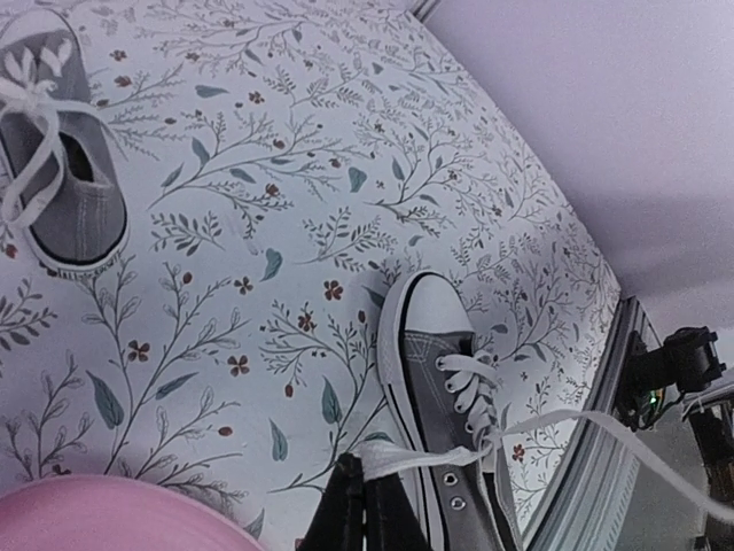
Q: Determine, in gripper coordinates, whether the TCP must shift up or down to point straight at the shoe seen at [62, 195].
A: Up.
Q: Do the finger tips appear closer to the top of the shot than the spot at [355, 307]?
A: No.
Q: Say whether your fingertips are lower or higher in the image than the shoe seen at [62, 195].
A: Lower.
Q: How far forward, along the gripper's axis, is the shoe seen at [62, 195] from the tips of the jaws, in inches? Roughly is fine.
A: About 4 in.
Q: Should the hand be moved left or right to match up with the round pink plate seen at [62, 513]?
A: Left.
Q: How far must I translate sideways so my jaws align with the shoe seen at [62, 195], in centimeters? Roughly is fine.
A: Left: 16 cm.
